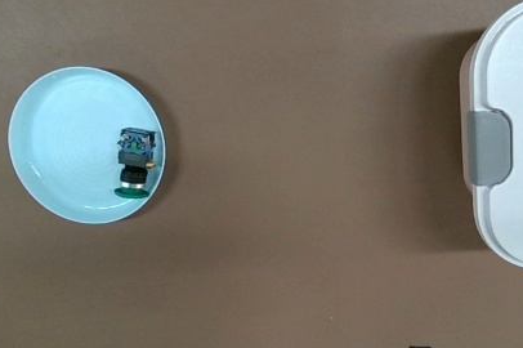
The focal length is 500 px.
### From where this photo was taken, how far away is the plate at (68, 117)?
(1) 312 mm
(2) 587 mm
2

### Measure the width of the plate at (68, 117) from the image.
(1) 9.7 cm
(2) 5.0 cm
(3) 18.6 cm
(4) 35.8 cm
3

